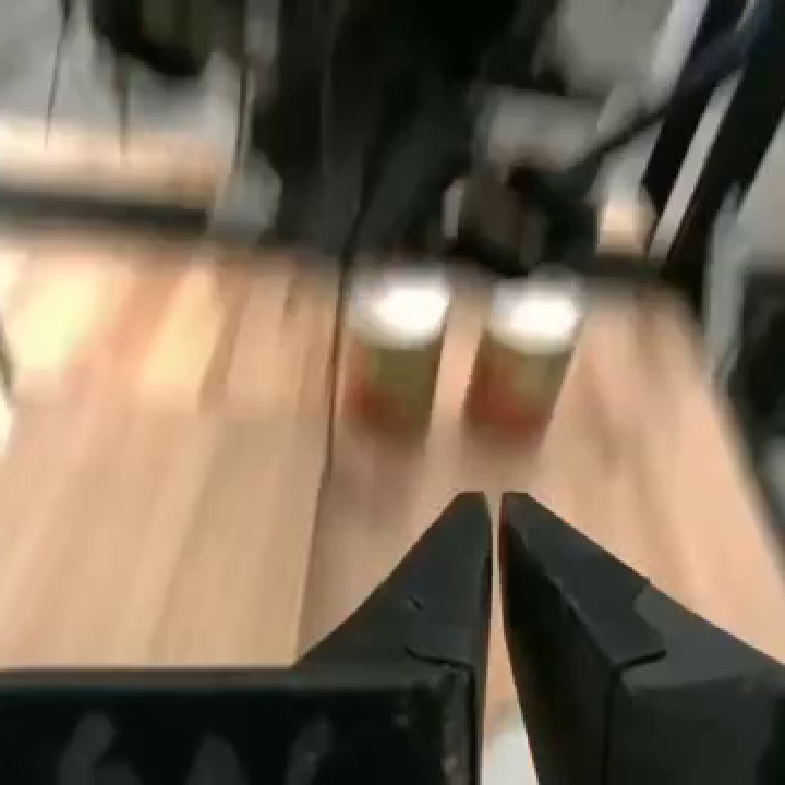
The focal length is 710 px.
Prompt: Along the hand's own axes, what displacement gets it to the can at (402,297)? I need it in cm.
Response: left 2.9, down 3.9 and forward 35.7

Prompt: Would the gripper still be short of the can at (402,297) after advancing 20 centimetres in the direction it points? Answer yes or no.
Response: Yes.

